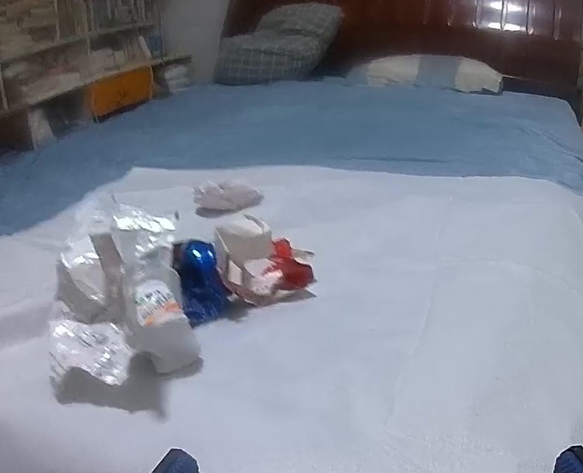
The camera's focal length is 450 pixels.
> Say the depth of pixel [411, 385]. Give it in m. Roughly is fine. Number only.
0.3
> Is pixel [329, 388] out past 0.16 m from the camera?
yes
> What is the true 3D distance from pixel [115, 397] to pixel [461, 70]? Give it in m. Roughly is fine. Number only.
1.8
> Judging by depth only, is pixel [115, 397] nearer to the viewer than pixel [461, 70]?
yes
